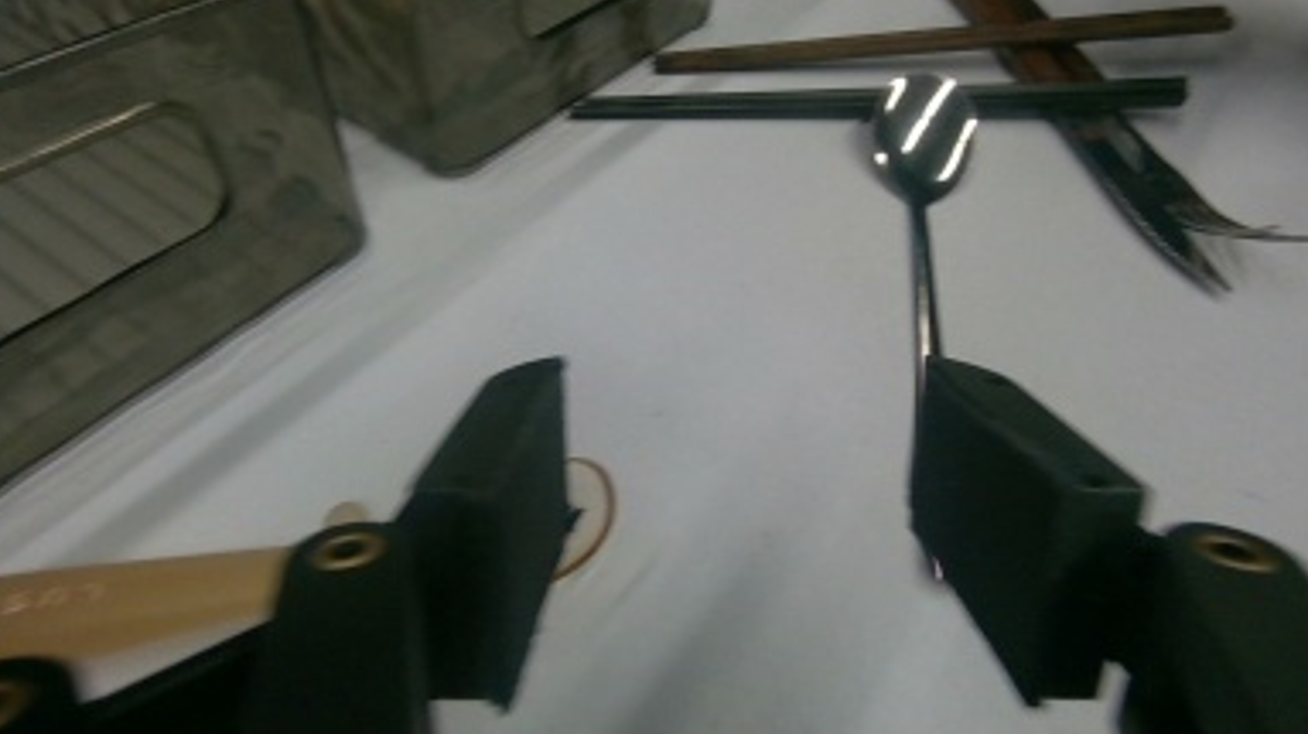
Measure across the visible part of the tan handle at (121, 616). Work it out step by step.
Actual size ≈ 1.6 cm
Edges: (116, 566), (125, 650)
Size in pixels = √((125 - 116)² + (650 - 566)²) = 84 px
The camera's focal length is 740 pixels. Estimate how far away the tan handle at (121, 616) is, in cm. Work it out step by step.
Distance = focal length · actual size / size in pixels = 740 · 1.6 / 84 = 14.1 cm
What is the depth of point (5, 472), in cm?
15.4
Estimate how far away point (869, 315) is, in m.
0.213
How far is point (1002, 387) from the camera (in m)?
0.091
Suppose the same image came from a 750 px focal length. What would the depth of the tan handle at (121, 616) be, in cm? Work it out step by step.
Distance = focal length · actual size / size in pixels = 750 · 1.6 / 84 = 14.3 cm
